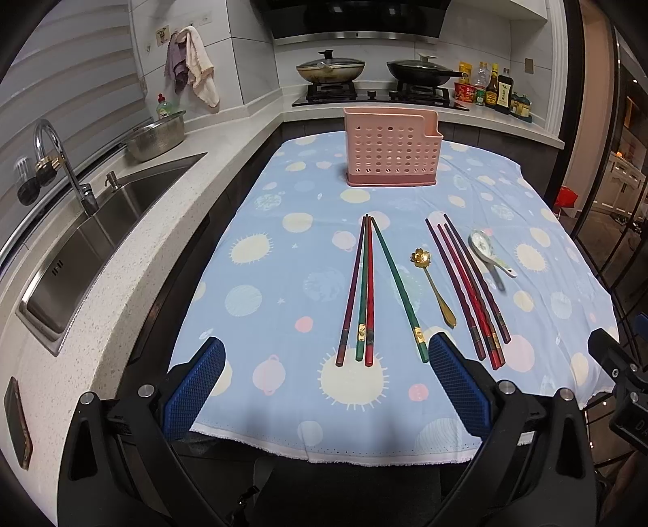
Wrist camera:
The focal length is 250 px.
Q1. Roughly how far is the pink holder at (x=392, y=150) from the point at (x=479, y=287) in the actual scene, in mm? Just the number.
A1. 277

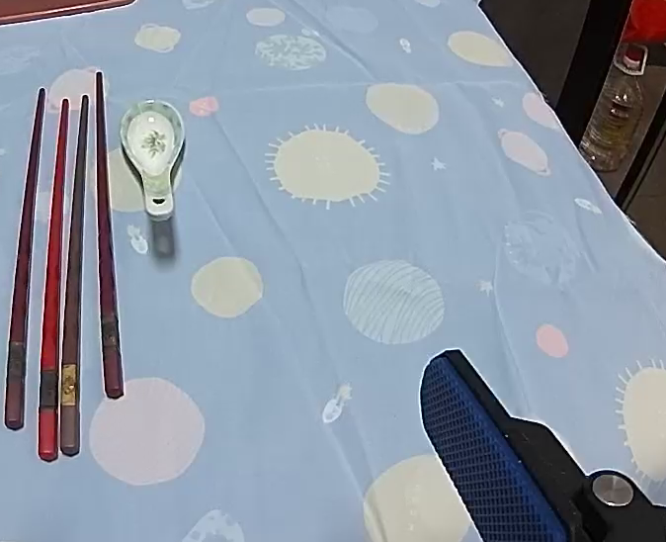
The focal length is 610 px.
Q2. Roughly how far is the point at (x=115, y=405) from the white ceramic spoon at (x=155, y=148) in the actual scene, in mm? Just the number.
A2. 160

